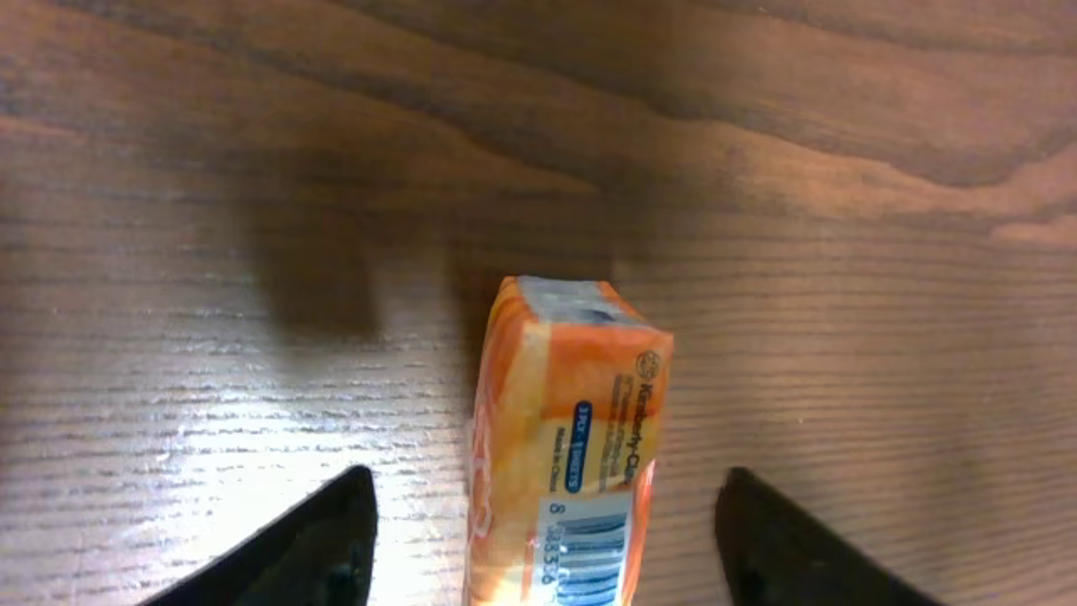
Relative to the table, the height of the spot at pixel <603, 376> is 52 mm.
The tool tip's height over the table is 41 mm.
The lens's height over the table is 123 mm.
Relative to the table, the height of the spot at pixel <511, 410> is 46 mm.
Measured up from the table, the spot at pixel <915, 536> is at 0 mm.
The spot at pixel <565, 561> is 53 mm above the table.
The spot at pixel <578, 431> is 52 mm above the table.
